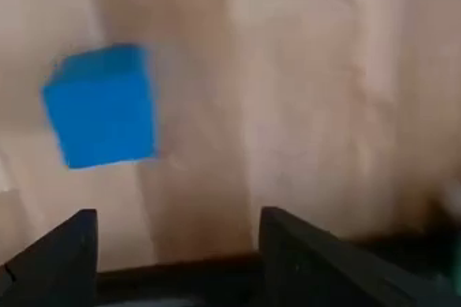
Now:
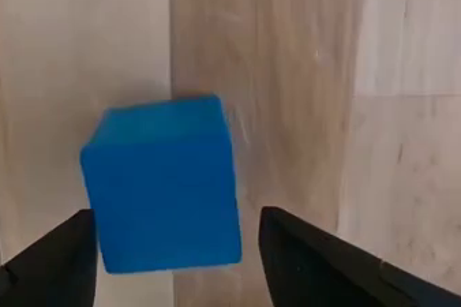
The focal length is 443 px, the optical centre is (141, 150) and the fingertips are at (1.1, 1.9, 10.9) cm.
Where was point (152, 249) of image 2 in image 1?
[104, 147]
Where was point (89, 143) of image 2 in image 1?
[47, 86]
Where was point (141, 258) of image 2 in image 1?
[94, 157]
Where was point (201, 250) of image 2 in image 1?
[133, 148]
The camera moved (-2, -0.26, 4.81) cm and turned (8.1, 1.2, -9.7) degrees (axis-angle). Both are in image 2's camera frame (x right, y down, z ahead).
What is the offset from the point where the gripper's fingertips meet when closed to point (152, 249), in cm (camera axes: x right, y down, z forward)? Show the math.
Same point in image 1: (104, 147)
Lens distortion: small
Without the rotation = (104, 147) rotated by (-8.1, -1.2, 9.7) degrees = (90, 203)
Shift in x = 90 - 152 = -62 px
Pixels from centre = 90 - 141 = -51 px
Depth = (focal length · move right - pixels from centre · move ahead) / shift = (443 · (-2) - (-51) · 4.81) / (-62) = (-886 - (-245.31)) / (-62) = -640.69 / (-62) = 10.3 cm
Right of the camera = (x - centre x) · depth / focal length = (152 - 141) · 10.3 / 443 = 0.3 cm
Down from the camera = (y - centre y) · depth / focal length = (249 - 150) · 10.3 / 443 = 2.3 cm
Offset = (right, down, depth) - fingertips = (0.3, 2.3, 10.3) - (1.1, 1.9, 10.9) = (-0.8, 0.4, -0.6) cm
If I closed now, would that point be between the fingertips? yes
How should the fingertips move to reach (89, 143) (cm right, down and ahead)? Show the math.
Same point in image 1: (47, 86)
Lens distortion: small
Without the rotation = (47, 86) rotated by (-8.1, -1.2, 9.7) degrees = (45, 133)
Shift in x = 45 - 89 = -44 px
Pixels from centre = 45 - 141 = -96 px
Depth = (focal length · move right - pixels from centre · move ahead) / shift = (443 · (-2) - (-96) · 4.81) / (-44) = (-886 - (-461.76)) / (-44) = -424.24 / (-44) = 9.6 cm
Right of the camera = (x - centre x) · depth / focal length = (89 - 141) · 9.6 / 443 = -1.1 cm
Down from the camera = (y - centre y) · depth / focal length = (143 - 150) · 9.6 / 443 = -0.2 cm
Offset = (right, down, depth) - fingertips = (-1.1, -0.2, 9.6) - (1.1, 1.9, 10.9) = (-2.2, -2.1, -1.3) cm
If I closed now, would that point be between the fingertips? no
